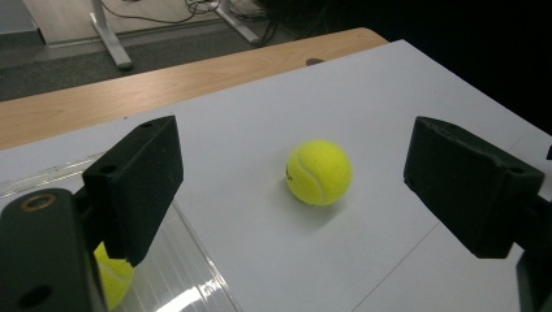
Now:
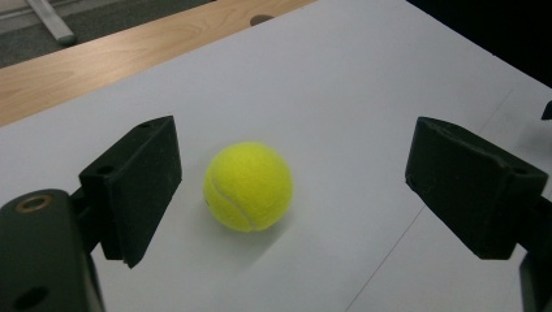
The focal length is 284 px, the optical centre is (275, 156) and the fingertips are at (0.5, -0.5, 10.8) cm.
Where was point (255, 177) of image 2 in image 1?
[331, 160]
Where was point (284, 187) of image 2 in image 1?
[349, 171]
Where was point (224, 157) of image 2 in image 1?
[307, 146]
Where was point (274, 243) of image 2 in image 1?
[330, 220]
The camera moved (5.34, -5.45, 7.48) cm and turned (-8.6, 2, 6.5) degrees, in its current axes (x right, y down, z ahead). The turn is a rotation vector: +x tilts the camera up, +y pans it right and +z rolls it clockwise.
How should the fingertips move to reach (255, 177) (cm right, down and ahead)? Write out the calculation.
Match in image 1: (331, 160)
Lens distortion: small
Corrected for the turn = (331, 160) rotated by (8.6, -2, -6.5) degrees = (319, 111)
Parallax in y = 111 - 177 = -66 px
Pixels from centre = 111 - 156 = -45 px
Depth = (focal length * move down - pixels from centre * move ahead) / parallax = (284 * (-5.45) - (-45) * 7.48) / (-66) = (-1547.8 - (-336.6)) / (-66) = -1211.2 / (-66) = 18.4 cm
Right of the camera = (x - centre x) * depth / focal length = (255 - 275) * 18.4 / 284 = -1.3 cm
Down from the camera = (y - centre y) * depth / focal length = (177 - 156) * 18.4 / 284 = 1.4 cm
Offset = (right, down, depth) - fingertips = (-1.3, 1.4, 18.4) - (0.5, -0.5, 10.8) = (-1.8, 1.9, 7.6) cm
Between the fingers? no
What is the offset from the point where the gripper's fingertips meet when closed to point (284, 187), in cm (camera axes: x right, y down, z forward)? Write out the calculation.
Match in image 1: (349, 171)
Lens distortion: small
Corrected for the turn = (349, 171) rotated by (8.6, -2, -6.5) degrees = (338, 120)
Parallax in y = 120 - 187 = -67 px
Pixels from centre = 120 - 156 = -36 px
Depth = (focal length * move down - pixels from centre * move ahead) / parallax = (284 * (-5.45) - (-36) * 7.48) / (-67) = (-1547.8 - (-269.28)) / (-67) = -1278.52 / (-67) = 19.1 cm
Right of the camera = (x - centre x) * depth / focal length = (284 - 275) * 19.1 / 284 = 0.6 cm
Down from the camera = (y - centre y) * depth / focal length = (187 - 156) * 19.1 / 284 = 2.1 cm
Offset = (right, down, depth) - fingertips = (0.6, 2.1, 19.1) - (0.5, -0.5, 10.8) = (0.1, 2.6, 8.3) cm
Between the fingers? no
